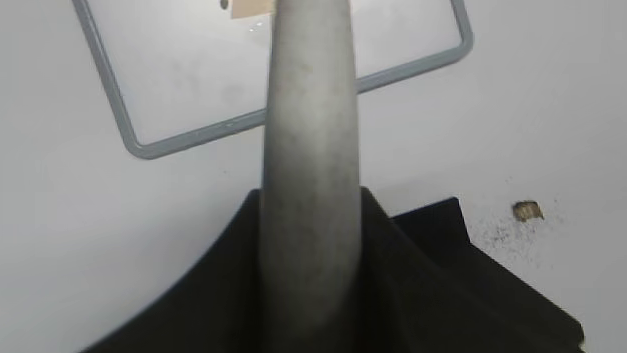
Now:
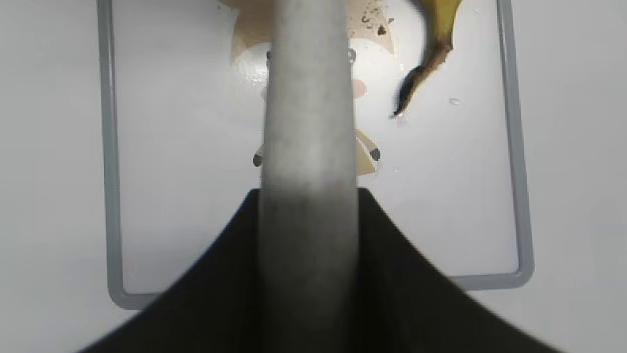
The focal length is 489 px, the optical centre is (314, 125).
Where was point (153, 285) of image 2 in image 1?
[164, 133]
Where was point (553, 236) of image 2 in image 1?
[483, 10]
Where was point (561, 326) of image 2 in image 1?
[503, 81]
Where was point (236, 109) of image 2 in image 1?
out of view
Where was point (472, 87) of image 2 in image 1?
out of view
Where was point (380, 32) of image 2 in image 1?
out of view
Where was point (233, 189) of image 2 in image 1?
[210, 35]
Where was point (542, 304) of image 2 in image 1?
[485, 67]
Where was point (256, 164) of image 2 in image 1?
[224, 8]
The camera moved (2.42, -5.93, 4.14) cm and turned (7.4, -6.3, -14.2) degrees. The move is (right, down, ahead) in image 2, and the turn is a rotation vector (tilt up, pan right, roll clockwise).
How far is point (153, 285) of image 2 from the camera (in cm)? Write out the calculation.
Same point in image 1: (164, 133)
Lens distortion: small
With the camera's turn undone = (164, 133) rotated by (-7.4, 6.3, 14.2) degrees = (215, 165)
Parallax in y = 165 - 285 = -120 px
Pixels from centre = 165 - 125 = 40 px
Depth = (focal length * move down - pixels from centre * move ahead) / parallax = (489 * (-5.93) - 40 * 4.14) / (-120) = (-2899.77 - 165.6) / (-120) = -3065.37 / (-120) = 25.5 cm
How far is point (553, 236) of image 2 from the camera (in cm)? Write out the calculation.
Same point in image 1: (483, 10)
Lens distortion: small
With the camera's turn undone = (483, 10) rotated by (-7.4, 6.3, 14.2) degrees = (558, 123)
Parallax in y = 123 - 236 = -113 px
Pixels from centre = 123 - 125 = -2 px
Depth = (focal length * move down - pixels from centre * move ahead) / parallax = (489 * (-5.93) - (-2) * 4.14) / (-113) = (-2899.77 - (-8.28)) / (-113) = -2891.49 / (-113) = 25.6 cm
